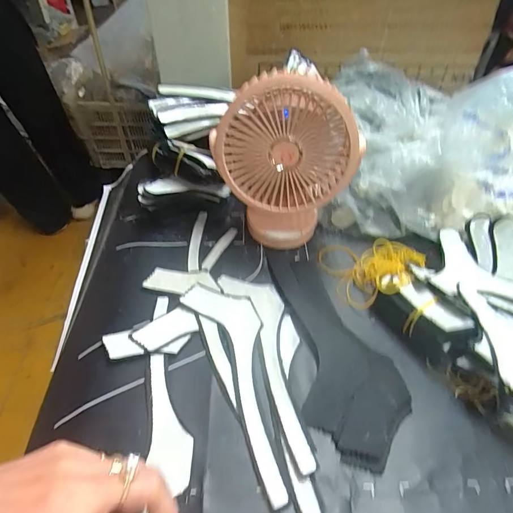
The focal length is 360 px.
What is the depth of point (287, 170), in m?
0.32
